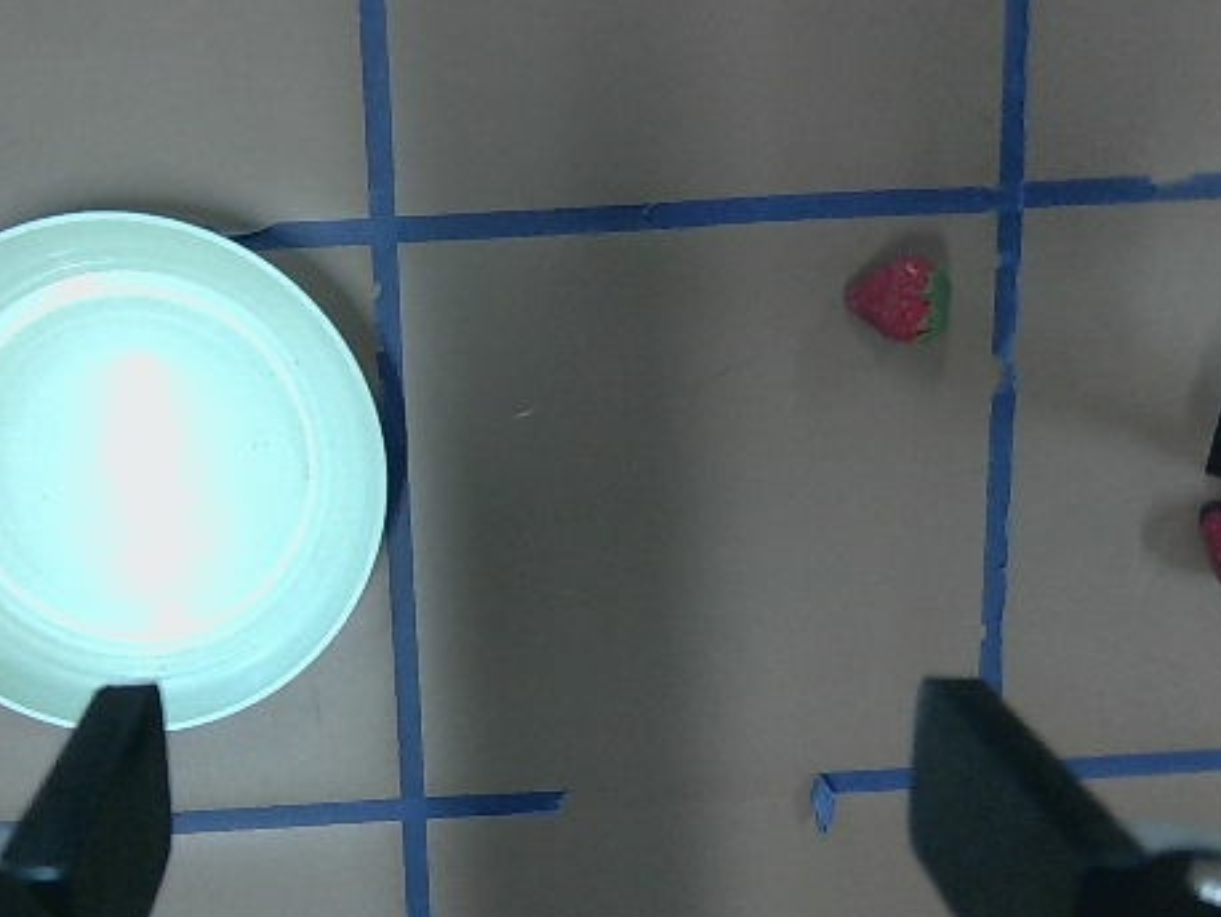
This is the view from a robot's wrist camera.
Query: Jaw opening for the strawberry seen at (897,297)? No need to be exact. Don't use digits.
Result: Three centimetres.
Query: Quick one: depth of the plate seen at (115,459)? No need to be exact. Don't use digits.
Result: Forty-eight centimetres.
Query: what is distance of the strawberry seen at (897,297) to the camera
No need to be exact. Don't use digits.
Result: Forty-five centimetres.
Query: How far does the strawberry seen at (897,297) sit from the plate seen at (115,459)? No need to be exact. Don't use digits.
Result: Thirty centimetres.
